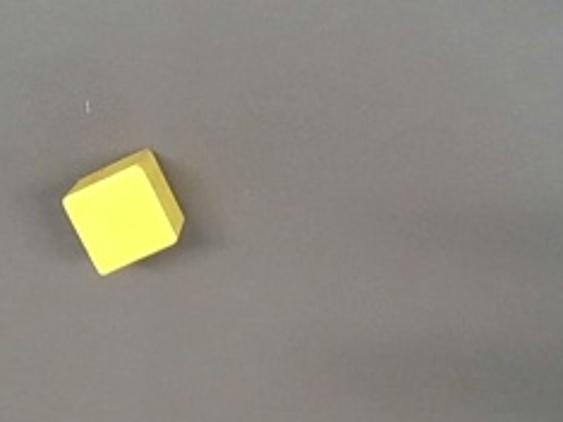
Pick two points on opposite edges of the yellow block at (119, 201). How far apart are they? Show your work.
Real span ~ 5.5 cm
Opposite edges: (103, 168), (145, 256)
Span in pixels = sqrt((145 - 103)**2 + (256 - 168)**2) = 98 px
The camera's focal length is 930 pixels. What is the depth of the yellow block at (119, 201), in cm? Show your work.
Distance from the camera = focal length * real span / span in pixels = 930 * 5.5 / 98 = 52.2 cm
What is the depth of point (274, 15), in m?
0.531
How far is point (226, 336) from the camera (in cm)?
58.4
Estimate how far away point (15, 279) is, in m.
0.579
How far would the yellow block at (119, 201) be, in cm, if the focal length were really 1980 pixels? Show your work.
Distance from the camera = focal length * real span / span in pixels = 1980 * 5.5 / 98 = 111.1 cm
